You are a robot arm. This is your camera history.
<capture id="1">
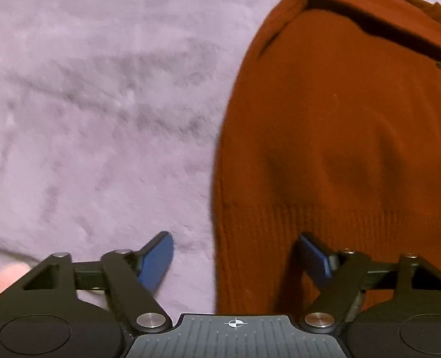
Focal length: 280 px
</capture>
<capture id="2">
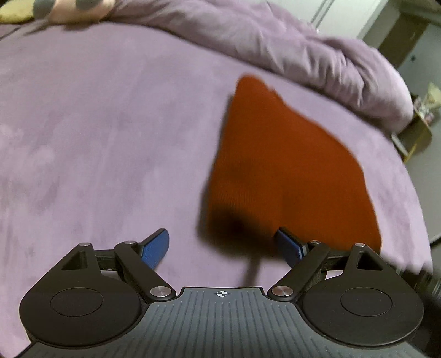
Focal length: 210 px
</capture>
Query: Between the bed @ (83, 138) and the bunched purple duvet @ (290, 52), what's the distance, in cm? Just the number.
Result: 41.1
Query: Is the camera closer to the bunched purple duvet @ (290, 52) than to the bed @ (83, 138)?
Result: no
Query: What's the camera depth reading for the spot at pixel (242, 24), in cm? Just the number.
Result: 32.9
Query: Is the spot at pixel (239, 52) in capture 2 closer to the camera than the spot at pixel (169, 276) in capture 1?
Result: no
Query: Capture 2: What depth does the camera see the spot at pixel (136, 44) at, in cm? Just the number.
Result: 35.3
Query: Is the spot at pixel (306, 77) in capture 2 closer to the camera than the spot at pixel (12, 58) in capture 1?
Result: no
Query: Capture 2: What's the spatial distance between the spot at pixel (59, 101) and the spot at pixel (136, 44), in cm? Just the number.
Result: 24.6
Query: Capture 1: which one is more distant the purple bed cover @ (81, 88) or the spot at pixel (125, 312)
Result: purple bed cover @ (81, 88)
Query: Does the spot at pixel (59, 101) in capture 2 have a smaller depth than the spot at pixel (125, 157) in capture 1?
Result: no
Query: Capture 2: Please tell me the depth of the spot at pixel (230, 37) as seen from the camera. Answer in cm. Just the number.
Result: 34.0
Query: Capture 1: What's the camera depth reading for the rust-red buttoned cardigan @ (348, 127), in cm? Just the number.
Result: 17.7
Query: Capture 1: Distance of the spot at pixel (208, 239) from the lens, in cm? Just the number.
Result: 15.8
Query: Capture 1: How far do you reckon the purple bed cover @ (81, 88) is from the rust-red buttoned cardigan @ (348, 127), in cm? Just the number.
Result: 19.5
